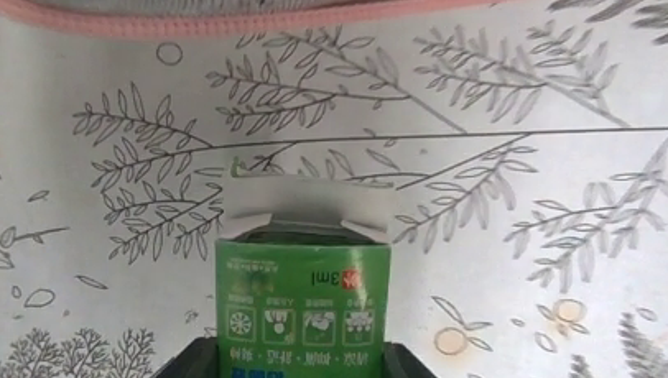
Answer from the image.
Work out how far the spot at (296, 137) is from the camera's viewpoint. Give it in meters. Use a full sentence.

The z-distance from the camera to the spot at (296, 137) is 0.187 m.

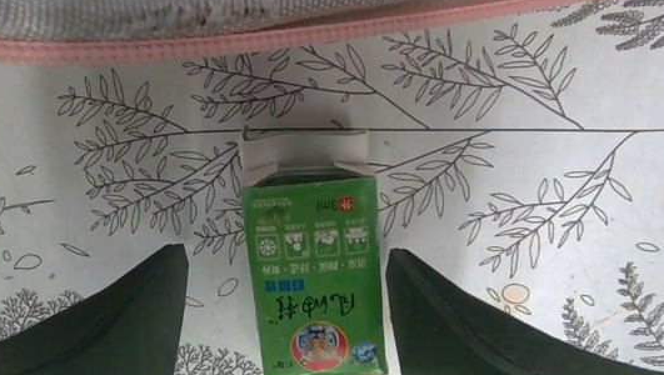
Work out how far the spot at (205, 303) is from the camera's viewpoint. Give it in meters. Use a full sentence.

The z-distance from the camera to the spot at (205, 303) is 0.159 m.

